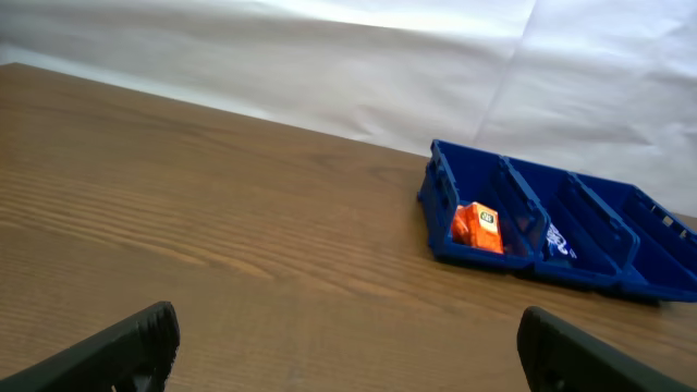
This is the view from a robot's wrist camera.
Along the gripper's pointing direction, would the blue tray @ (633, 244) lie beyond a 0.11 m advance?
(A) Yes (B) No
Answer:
A
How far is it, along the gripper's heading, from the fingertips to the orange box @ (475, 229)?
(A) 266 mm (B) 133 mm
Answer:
A
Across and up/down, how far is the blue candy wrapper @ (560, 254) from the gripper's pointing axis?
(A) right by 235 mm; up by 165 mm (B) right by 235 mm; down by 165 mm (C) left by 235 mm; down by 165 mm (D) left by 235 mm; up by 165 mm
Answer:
B
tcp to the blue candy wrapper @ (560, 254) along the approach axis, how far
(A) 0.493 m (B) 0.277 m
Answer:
B
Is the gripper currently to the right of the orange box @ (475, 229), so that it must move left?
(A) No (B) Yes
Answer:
A
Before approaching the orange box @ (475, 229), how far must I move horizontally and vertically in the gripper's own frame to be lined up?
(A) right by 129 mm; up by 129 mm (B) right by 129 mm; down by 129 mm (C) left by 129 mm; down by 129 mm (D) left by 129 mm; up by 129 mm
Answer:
B
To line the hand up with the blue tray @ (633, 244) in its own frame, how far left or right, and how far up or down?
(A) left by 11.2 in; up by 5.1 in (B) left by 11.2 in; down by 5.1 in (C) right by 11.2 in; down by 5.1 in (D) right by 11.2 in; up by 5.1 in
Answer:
C
